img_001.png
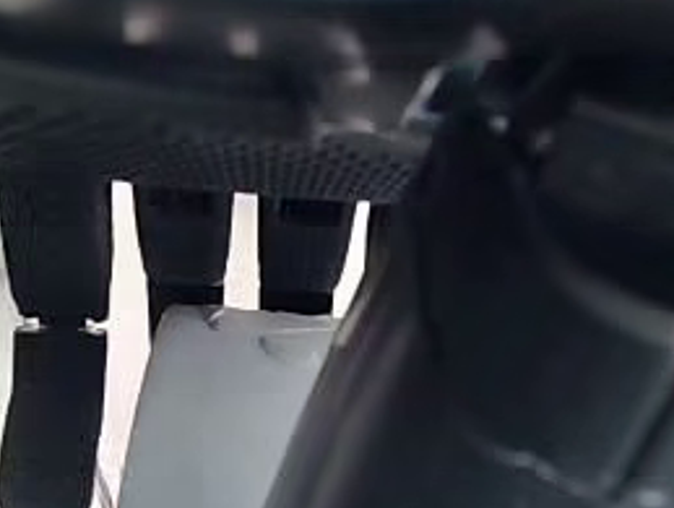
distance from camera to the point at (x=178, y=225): 12.6 centimeters.
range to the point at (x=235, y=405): 10.7 centimeters.
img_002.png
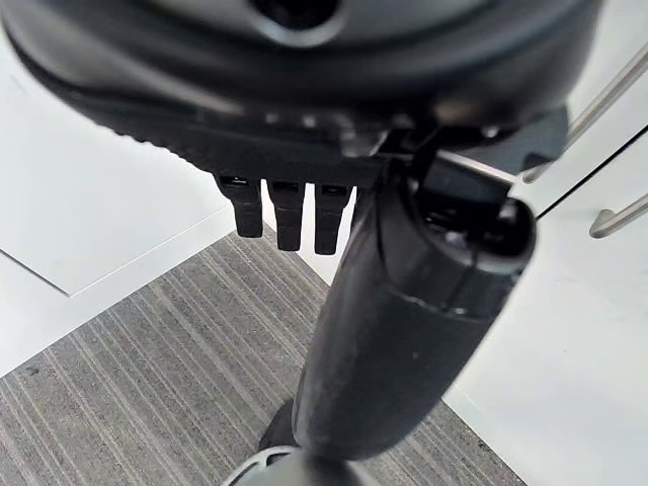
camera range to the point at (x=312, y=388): 8.3 centimeters.
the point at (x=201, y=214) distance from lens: 61.5 centimeters.
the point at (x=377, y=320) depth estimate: 6.2 centimeters.
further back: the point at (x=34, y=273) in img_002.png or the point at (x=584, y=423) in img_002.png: The point at (x=34, y=273) in img_002.png.
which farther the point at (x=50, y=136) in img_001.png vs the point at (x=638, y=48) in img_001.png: The point at (x=50, y=136) in img_001.png.
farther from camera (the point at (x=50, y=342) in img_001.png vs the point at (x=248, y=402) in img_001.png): The point at (x=50, y=342) in img_001.png.
